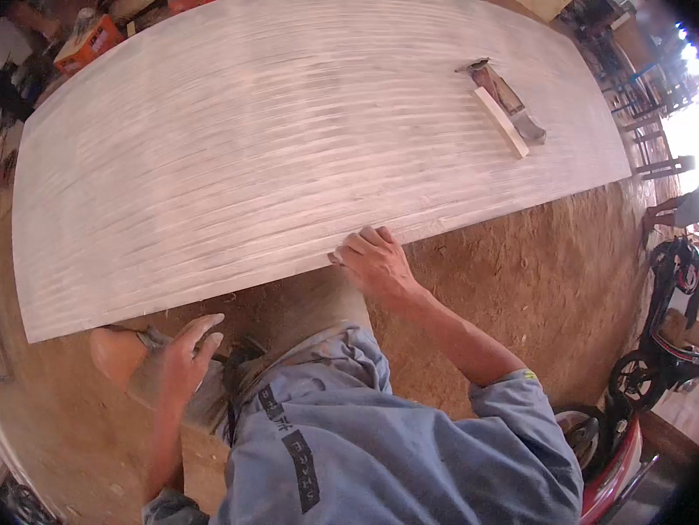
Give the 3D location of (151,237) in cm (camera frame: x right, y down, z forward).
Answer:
(-34.4, -4.2, 37.3)

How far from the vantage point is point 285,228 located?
16.64 inches

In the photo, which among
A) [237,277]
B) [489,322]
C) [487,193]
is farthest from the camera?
[489,322]

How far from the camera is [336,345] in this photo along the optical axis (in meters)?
0.466

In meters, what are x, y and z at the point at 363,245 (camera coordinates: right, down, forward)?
(0.019, -0.024, 0.376)

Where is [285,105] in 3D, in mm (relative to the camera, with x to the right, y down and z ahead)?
(-113, -286, 418)

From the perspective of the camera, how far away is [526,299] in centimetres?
89.1

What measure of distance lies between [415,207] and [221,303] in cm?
57.2

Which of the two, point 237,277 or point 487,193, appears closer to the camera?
point 237,277

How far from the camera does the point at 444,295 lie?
2.698ft

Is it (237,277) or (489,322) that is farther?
(489,322)

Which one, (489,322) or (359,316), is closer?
(359,316)

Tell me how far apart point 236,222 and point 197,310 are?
1.435 feet

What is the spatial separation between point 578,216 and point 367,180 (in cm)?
124.1

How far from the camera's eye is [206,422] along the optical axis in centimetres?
38.9

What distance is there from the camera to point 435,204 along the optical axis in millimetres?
459

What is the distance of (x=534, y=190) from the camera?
1.658ft

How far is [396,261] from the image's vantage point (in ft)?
1.232

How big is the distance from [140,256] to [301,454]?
1.347 ft

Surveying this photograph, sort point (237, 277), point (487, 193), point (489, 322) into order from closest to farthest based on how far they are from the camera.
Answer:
point (237, 277) → point (487, 193) → point (489, 322)

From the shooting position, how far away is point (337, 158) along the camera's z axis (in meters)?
0.433

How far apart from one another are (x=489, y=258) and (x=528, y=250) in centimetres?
23.0

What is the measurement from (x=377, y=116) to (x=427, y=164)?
12.9 centimetres
